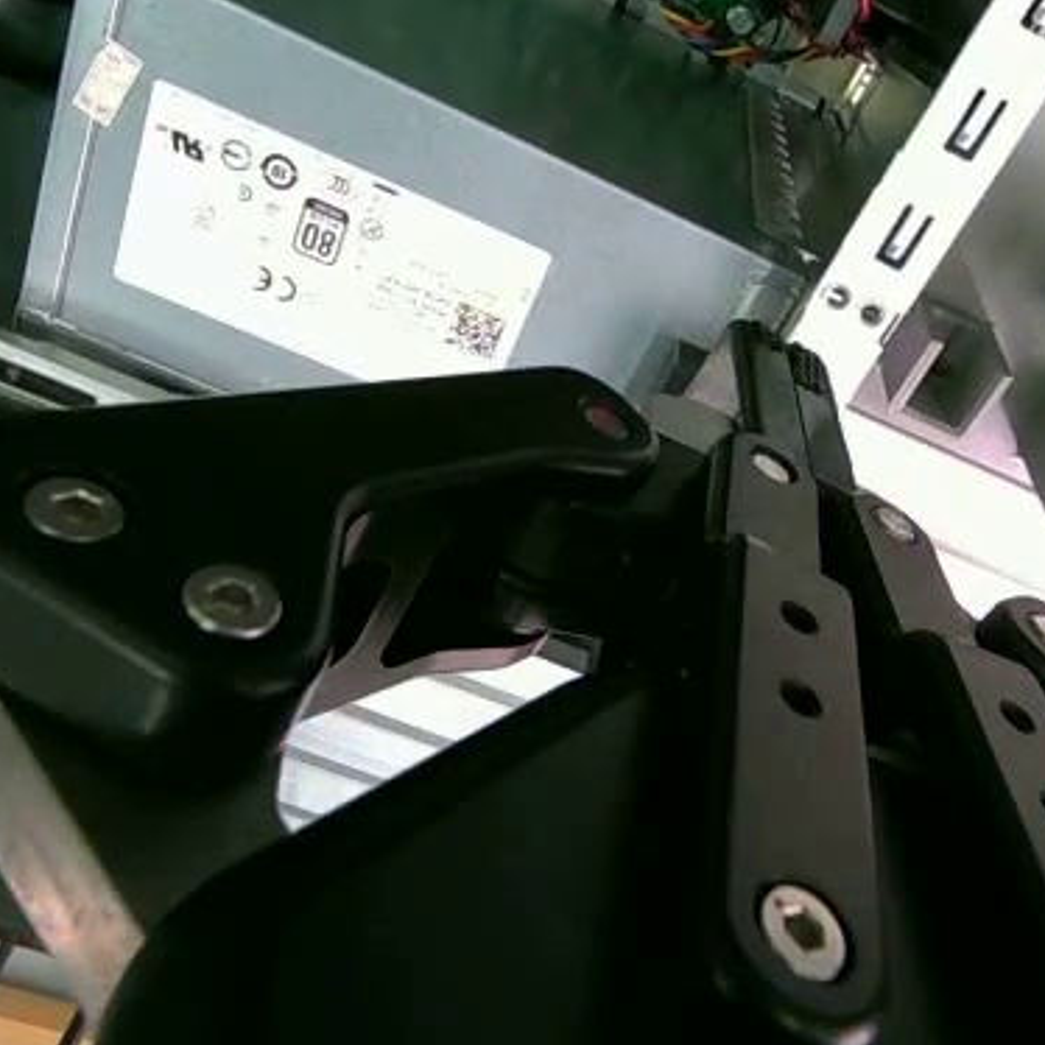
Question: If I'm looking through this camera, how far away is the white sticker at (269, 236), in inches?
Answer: about 8.3 in

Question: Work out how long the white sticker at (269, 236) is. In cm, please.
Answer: about 7.6 cm

